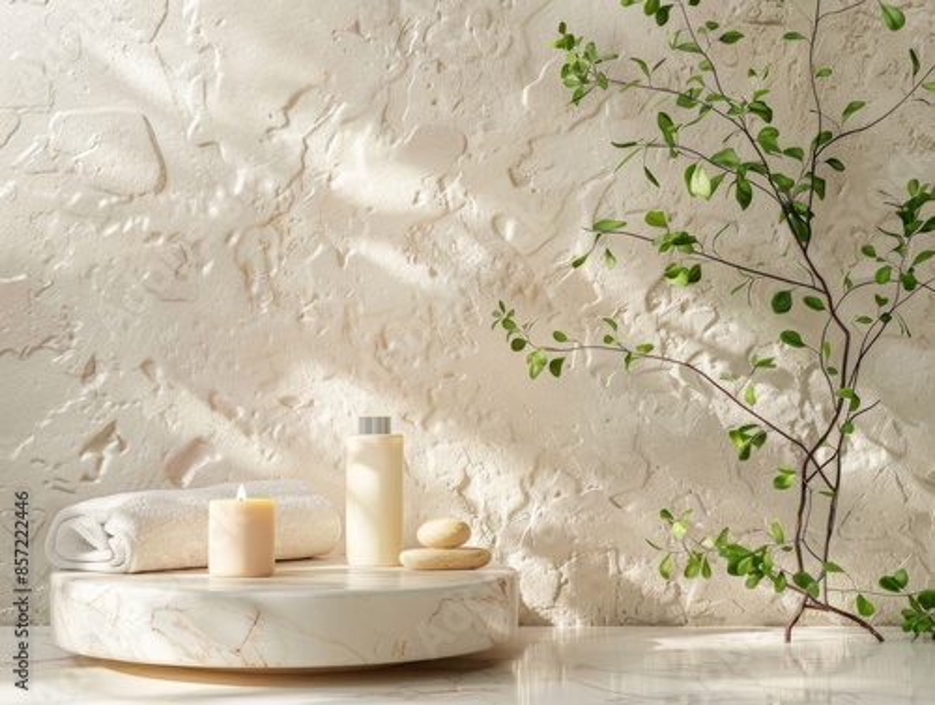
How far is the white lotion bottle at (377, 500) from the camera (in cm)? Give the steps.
Endpoints: (374, 416), (373, 566)
True size ≈ 16.3 cm
Size in the image = √((374 - 373)² + (566 - 416)²) = 150 px
Focal length ≈ 1270 px
Depth = focal length · true size / size in the image = 1270 · 16.3 / 150 = 138.0 cm
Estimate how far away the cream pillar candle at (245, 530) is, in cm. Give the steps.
Endpoints: (242, 484), (242, 577)
True size ≈ 9.3 cm
Size in the image = 577 - 484 = 93 px
Depth = focal length · true size / size in the image = 1270 · 9.3 / 93 = 127.0 cm
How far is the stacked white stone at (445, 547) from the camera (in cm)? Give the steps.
Endpoints: (398, 556), (491, 556)
True size ≈ 9.8 cm
Size in the image = 491 - 398 = 93 px
Depth = focal length · true size / size in the image = 1270 · 9.8 / 93 = 133.8 cm
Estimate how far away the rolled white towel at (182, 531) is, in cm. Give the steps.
Endpoints: (44, 542), (339, 516)
True size ≈ 30.9 cm
Size in the image = √((339 - 44)² + (542 - 516)²) = 296 px
Depth = focal length · true size / size in the image = 1270 · 30.9 / 296 = 132.6 cm
